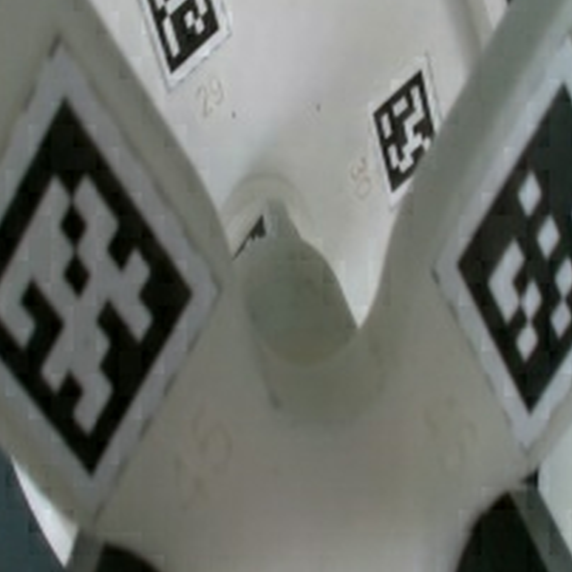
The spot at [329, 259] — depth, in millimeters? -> Somewhere near 182 mm.
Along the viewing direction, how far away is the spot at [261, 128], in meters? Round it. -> The camera is 0.17 m from the spot at [261, 128].
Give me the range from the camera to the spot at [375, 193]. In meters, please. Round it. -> Around 0.18 m.
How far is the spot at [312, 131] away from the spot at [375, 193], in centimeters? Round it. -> About 3 cm, straight-line.
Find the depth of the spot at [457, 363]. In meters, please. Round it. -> Its depth is about 0.06 m.
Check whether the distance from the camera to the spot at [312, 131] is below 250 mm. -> Yes
